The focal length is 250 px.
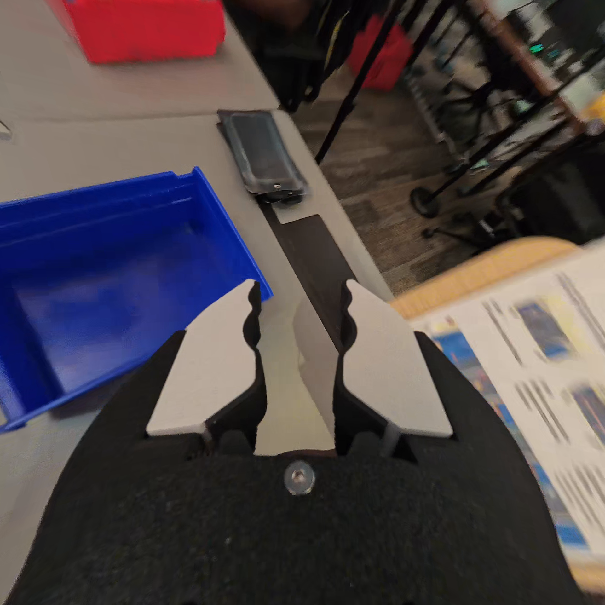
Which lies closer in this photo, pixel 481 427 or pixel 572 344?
pixel 481 427

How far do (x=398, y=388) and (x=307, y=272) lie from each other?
0.418m

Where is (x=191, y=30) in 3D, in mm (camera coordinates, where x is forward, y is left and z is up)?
(516, 225, 554)

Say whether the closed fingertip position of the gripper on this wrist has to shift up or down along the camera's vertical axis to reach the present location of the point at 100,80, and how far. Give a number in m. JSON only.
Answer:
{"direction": "up", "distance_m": 0.403}

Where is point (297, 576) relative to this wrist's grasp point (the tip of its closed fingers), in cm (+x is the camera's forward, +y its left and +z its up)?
(-10.5, 0.0, -5.1)

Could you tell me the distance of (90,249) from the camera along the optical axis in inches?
14.24

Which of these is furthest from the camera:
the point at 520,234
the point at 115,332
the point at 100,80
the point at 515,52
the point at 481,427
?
the point at 515,52

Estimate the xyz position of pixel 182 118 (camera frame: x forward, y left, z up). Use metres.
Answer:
(0.485, 0.229, 0.350)

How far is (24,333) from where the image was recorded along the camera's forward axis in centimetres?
31.2

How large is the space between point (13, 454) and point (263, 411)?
392mm

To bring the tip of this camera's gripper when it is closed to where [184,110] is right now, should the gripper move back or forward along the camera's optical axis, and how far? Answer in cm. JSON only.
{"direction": "forward", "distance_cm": 36.9}

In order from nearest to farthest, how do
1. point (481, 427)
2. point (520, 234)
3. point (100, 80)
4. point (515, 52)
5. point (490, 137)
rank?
point (481, 427)
point (100, 80)
point (520, 234)
point (515, 52)
point (490, 137)

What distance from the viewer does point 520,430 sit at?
0.257 m

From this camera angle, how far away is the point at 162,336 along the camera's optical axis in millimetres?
364

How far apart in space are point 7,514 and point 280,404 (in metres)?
0.309

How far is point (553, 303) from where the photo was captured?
226 mm

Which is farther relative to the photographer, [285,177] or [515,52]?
[515,52]

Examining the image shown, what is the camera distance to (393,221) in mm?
1614

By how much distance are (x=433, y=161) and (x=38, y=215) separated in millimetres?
2361

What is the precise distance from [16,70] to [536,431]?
35.32 inches

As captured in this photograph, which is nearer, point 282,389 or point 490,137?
point 282,389

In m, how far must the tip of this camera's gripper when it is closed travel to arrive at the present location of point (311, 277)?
0.341

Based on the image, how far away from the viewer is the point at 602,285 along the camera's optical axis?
209mm

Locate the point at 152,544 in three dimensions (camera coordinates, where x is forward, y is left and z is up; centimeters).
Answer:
(4.1, 2.4, -3.9)

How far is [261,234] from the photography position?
0.472 meters

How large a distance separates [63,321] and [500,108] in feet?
12.211

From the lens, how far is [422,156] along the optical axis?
1938 mm
